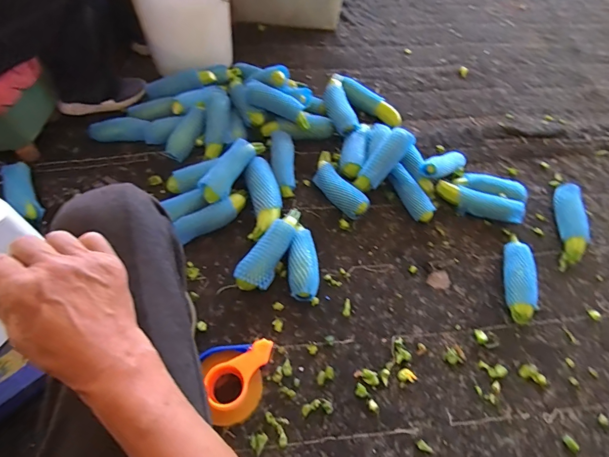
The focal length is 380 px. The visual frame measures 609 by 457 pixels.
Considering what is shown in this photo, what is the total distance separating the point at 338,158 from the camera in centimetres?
113.5

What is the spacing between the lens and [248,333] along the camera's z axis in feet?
2.850

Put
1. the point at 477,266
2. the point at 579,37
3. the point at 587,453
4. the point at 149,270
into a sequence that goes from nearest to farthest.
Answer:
1. the point at 149,270
2. the point at 587,453
3. the point at 477,266
4. the point at 579,37

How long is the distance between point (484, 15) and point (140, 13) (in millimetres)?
1377

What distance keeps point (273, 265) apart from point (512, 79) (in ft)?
3.830

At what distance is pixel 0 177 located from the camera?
1148mm

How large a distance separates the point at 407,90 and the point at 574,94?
61.7cm

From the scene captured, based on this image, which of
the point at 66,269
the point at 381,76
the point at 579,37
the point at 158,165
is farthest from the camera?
the point at 579,37

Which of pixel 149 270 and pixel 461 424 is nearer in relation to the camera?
pixel 149 270

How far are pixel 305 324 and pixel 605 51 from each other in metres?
1.665

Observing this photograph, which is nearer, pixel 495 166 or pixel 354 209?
pixel 354 209

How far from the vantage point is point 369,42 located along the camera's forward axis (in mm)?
1512

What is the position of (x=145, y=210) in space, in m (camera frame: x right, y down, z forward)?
(-0.173, -0.020, 0.413)

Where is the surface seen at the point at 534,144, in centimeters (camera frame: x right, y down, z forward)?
(74.4, -27.1, 122.5)

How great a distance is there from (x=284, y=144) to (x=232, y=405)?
2.316 ft

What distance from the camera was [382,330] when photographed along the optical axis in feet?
2.921

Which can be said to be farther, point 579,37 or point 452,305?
point 579,37

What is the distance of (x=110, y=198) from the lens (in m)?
0.397

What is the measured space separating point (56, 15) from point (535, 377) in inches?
55.59

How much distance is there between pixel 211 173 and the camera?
1.002 m

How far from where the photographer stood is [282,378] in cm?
81.9

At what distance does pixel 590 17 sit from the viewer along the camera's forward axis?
164.4 centimetres

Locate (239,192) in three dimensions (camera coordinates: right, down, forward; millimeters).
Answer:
(-177, -100, 1041)
